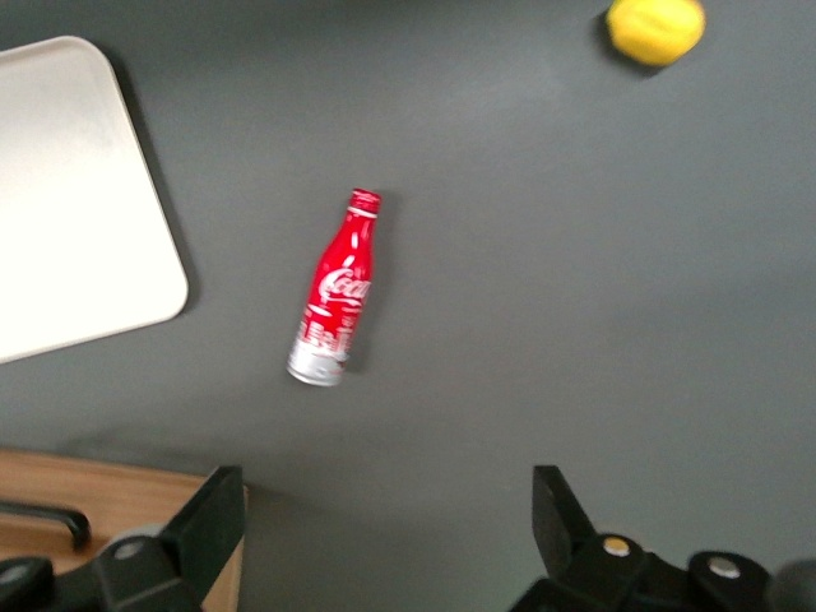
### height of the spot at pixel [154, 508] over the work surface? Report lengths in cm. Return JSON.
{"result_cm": 7.4}

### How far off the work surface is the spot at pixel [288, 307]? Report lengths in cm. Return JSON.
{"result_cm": 0.0}

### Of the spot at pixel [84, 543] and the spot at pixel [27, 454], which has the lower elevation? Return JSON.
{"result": "spot at pixel [27, 454]"}

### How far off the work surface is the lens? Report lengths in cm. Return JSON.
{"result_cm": 48.3}

